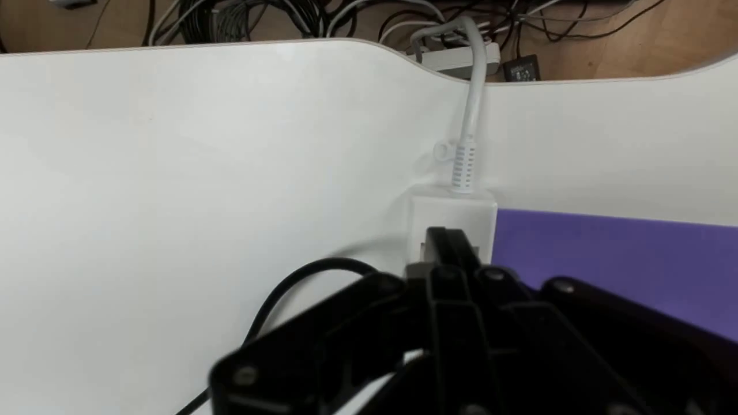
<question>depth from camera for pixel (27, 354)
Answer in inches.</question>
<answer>I'd say 12.8 inches.</answer>
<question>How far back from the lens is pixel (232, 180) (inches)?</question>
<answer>11.0 inches from the camera.</answer>
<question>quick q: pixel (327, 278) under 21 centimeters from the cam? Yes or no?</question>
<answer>No</answer>
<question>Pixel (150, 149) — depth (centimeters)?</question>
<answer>Around 27.9 centimeters.</answer>
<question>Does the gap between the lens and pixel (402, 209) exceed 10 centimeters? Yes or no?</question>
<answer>Yes</answer>
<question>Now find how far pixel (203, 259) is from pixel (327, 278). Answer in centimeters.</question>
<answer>~8.8 centimeters</answer>
